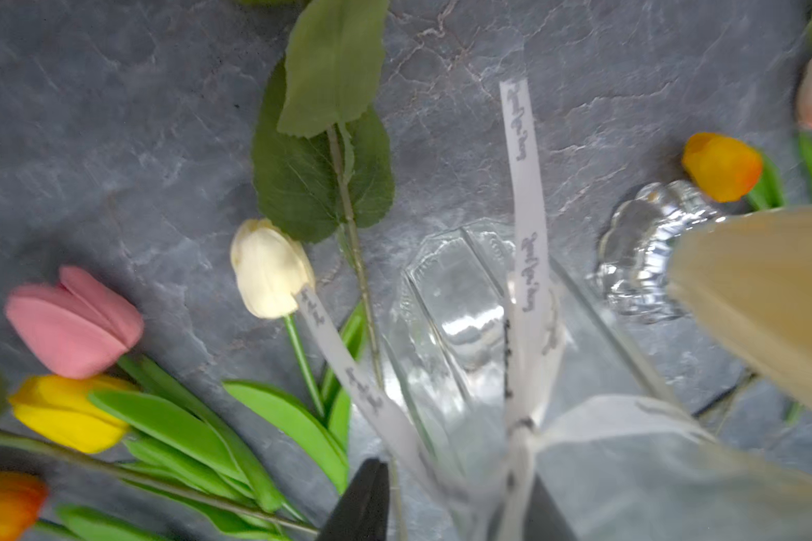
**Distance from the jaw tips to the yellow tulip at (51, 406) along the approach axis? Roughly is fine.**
5 cm more.

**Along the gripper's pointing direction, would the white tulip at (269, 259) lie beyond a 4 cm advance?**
yes

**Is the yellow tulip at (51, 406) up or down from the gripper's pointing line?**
Go down.

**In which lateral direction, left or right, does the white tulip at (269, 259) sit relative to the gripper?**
From what I can see, left.

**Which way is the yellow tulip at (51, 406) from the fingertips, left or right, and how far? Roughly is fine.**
Looks like 17 cm to the left.

